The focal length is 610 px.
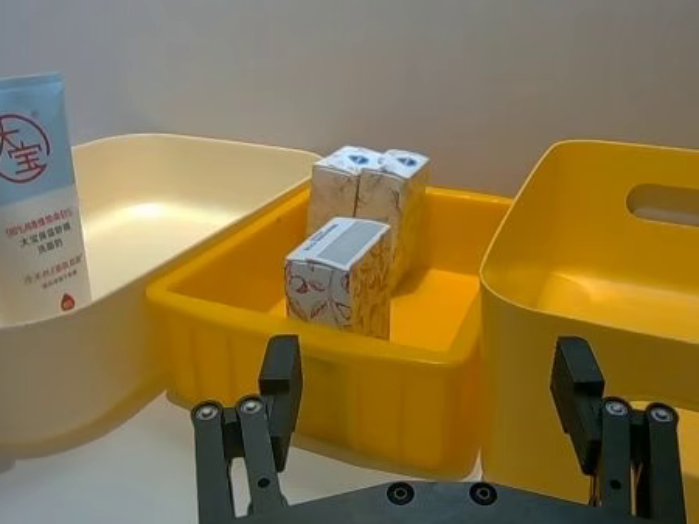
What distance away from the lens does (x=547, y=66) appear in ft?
1.492

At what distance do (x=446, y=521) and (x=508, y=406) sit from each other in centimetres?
14.7

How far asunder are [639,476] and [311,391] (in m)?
0.199

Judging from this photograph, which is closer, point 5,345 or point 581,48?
point 5,345

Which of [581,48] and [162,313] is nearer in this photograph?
[162,313]

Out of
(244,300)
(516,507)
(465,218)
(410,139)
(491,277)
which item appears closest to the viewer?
(516,507)

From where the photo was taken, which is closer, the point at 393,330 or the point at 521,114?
the point at 393,330

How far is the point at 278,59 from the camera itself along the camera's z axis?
548 millimetres

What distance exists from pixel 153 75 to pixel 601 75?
0.424 meters

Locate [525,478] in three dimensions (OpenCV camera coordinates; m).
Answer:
(0.077, 0.094, 0.264)

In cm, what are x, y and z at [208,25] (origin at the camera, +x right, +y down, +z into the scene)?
(-13.0, -21.9, 56.4)

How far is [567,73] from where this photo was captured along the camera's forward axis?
17.73 inches

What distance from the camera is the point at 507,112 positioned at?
48.2 centimetres

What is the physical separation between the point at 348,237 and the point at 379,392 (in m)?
0.079

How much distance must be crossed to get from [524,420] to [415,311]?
0.669 feet

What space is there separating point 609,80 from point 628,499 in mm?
390

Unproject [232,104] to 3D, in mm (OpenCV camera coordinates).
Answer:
(-112, -151, 588)

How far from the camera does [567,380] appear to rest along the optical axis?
0.155m

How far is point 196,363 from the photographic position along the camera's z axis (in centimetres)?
34.2

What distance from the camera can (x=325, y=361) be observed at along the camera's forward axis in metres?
0.294

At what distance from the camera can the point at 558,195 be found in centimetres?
46.9

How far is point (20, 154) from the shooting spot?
1.139 ft

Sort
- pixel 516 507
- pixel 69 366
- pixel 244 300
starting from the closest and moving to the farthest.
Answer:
pixel 516 507 → pixel 69 366 → pixel 244 300
